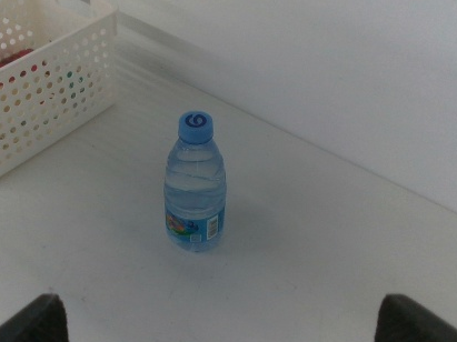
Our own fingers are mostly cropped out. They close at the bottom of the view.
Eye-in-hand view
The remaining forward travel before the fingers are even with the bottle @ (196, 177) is 35.0 cm.
